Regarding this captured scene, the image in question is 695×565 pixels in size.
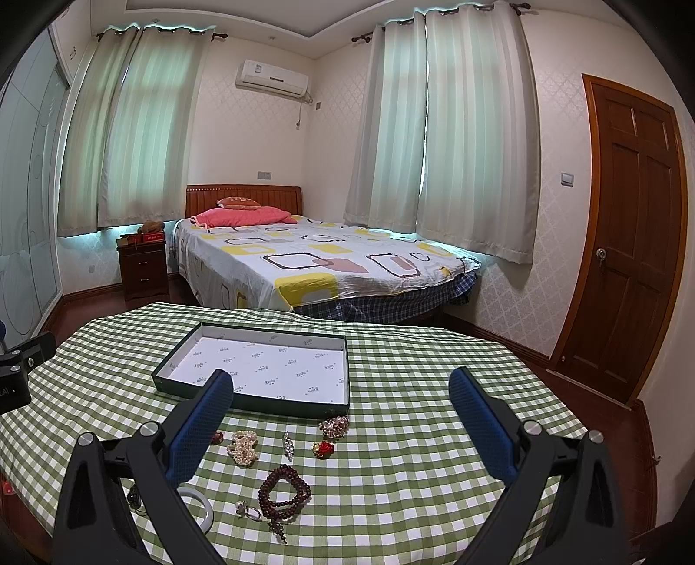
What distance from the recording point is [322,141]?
2.623 meters

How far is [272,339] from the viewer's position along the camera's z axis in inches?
21.69

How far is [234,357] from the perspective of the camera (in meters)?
0.494

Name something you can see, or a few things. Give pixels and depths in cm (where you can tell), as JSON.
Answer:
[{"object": "little red-and-gold charm", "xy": [323, 449], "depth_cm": 30.3}, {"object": "dark red bead bracelet", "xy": [285, 491]}, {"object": "white bangle", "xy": [203, 509]}, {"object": "shallow dark green tray", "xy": [329, 409], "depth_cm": 35.8}, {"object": "slim silver brooch", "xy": [287, 443], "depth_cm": 31.2}]

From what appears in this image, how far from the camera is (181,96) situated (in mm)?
1639

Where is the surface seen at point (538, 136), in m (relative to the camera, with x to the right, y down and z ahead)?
(1.265, -1.025, 1.070)

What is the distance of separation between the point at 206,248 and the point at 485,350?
1.351m

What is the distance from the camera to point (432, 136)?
1.609 metres

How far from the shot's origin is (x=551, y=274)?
124.9 centimetres

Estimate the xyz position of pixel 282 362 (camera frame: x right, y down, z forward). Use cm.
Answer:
(-10.6, 12.3, 49.7)

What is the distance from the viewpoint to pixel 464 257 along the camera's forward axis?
5.410ft

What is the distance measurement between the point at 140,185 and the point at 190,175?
1.770 feet

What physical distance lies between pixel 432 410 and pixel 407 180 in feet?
6.059

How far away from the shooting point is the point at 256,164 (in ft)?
8.528

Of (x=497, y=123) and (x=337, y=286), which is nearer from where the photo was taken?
(x=337, y=286)

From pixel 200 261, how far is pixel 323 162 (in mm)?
1962

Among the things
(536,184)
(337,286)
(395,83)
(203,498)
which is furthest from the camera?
(395,83)

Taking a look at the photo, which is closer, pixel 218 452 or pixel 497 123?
pixel 218 452
